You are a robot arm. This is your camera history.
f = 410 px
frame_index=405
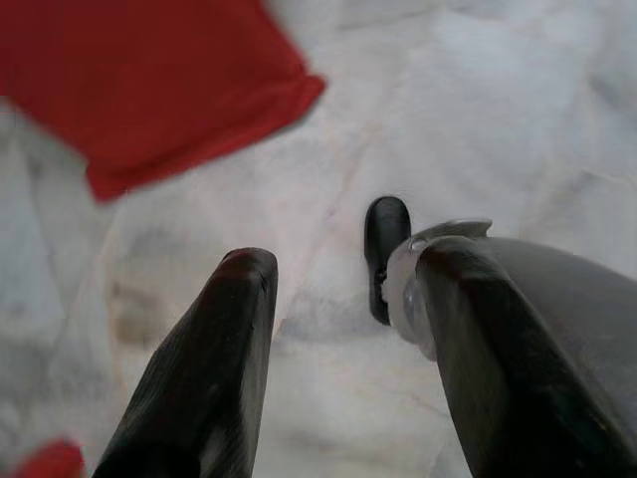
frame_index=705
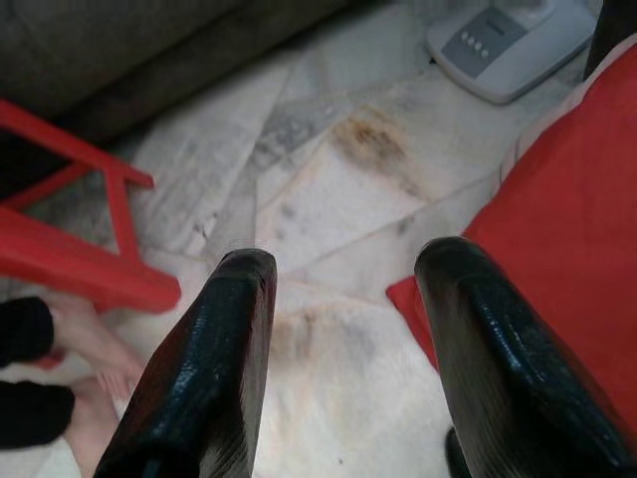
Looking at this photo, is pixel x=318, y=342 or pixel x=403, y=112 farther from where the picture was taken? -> pixel x=403, y=112
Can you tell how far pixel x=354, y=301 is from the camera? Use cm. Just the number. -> 70.6
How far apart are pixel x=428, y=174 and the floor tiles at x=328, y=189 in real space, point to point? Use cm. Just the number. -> 19.2
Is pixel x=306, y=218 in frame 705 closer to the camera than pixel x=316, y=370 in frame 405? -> No.
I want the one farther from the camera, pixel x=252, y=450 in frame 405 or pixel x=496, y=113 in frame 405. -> pixel x=496, y=113 in frame 405
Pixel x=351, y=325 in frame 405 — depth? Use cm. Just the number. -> 65.3
